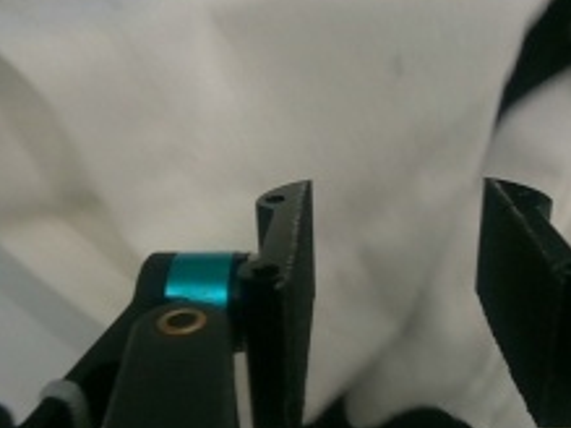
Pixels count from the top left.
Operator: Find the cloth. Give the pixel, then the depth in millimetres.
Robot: column 308, row 87, 180 mm
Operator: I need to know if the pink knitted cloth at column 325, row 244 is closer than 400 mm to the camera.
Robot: not in view
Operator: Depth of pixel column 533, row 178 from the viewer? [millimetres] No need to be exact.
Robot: around 155 mm
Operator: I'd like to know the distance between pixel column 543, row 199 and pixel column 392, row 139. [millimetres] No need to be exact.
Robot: around 77 mm
